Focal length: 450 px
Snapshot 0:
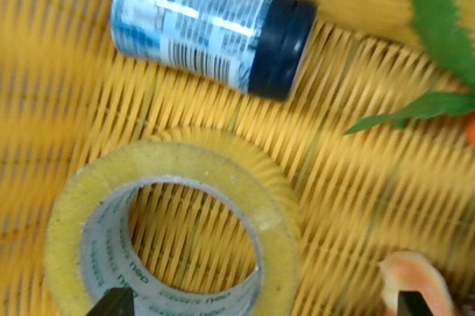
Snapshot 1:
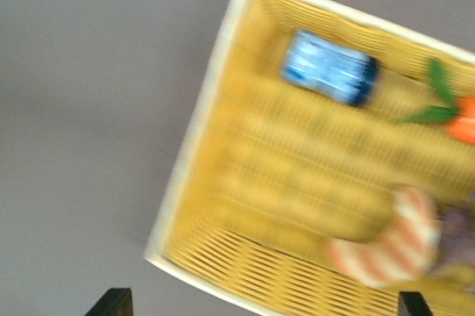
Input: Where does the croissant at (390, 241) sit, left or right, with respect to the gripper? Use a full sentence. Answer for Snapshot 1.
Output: To line up with the croissant at (390, 241), the gripper must shift right.
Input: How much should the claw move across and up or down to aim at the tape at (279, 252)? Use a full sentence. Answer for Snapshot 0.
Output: Getting the TCP in line with the tape at (279, 252) takes 0.003 meters right and 0.007 meters up.
